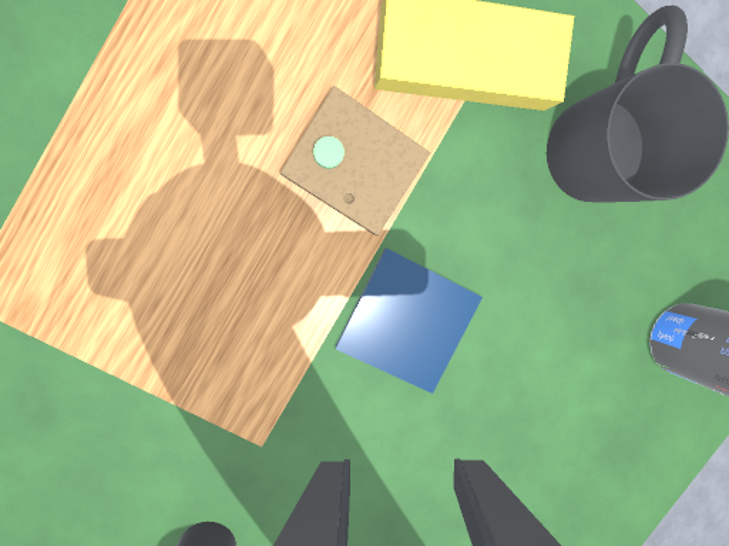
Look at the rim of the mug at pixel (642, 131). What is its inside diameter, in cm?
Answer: 7.1
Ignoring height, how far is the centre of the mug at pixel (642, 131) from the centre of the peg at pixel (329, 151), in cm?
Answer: 18.4
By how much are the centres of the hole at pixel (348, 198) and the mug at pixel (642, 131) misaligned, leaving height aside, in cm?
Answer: 17.5
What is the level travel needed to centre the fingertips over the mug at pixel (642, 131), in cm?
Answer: 20.9
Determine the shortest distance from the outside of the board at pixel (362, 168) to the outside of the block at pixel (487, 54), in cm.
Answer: 1.6
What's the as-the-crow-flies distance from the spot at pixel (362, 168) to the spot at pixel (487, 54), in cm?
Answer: 10.0
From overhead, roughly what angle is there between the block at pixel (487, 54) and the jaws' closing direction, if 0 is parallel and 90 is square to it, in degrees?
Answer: 5
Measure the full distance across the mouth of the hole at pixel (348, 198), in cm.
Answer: 0.7
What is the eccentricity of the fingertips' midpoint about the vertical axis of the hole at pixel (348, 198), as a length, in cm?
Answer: 8.3
